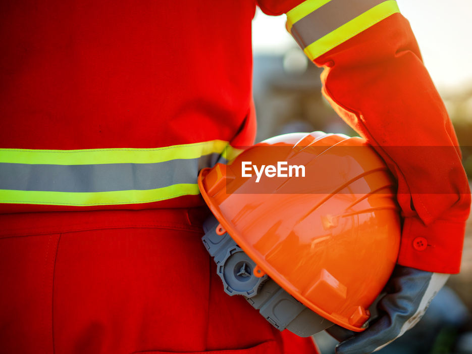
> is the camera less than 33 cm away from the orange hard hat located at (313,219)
No
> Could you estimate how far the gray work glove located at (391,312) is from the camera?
Approx. 84.8 cm
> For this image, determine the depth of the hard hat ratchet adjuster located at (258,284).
Approx. 77.3 cm
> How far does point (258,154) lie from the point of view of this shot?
Approx. 83.6 cm
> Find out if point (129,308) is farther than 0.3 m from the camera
Yes
